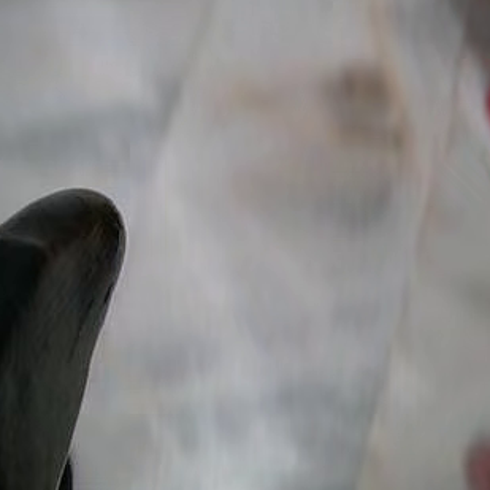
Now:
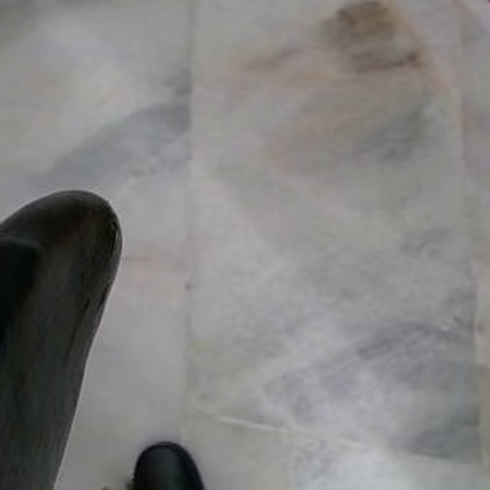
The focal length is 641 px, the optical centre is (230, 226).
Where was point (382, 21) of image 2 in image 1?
[380, 92]
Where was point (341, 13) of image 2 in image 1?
[344, 72]
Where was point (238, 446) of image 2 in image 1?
[115, 460]
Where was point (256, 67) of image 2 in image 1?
[247, 98]
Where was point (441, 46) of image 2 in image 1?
[427, 135]
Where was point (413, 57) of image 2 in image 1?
[397, 137]
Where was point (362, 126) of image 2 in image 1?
[330, 186]
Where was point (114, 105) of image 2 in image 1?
[99, 91]
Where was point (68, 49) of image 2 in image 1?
[71, 22]
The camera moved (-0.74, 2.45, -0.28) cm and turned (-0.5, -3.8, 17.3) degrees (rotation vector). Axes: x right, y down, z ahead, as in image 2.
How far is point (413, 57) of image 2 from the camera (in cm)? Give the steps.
Match in image 1: (397, 137)
Lens distortion: small
Without the rotation = (397, 137) rotated by (0.5, 3.8, -17.3) degrees = (407, 77)
Shift in y = 77 − 57 = 20 px
Pixels from centre = 77 − 226 = -149 px
Depth = (focal length × move down − pixels from centre × move ahead) / shift = (641 × 2.45 − (-149) × (-0.28)) / 20 = (1570.45 − 41.72) / 20 = 1528.73 / 20 = 76.4 cm
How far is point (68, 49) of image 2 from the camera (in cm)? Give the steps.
Match in image 1: (71, 22)
Lens distortion: small
Without the rotation = (71, 22) rotated by (0.5, 3.8, -17.3) degrees = (61, 69)
Shift in y = 69 − 49 = 20 px
Pixels from centre = 69 − 226 = -157 px
Depth = (focal length × move down − pixels from centre × move ahead) / shift = (641 × 2.45 − (-157) × (-0.28)) / 20 = (1570.45 − 43.96) / 20 = 1526.49 / 20 = 76.3 cm
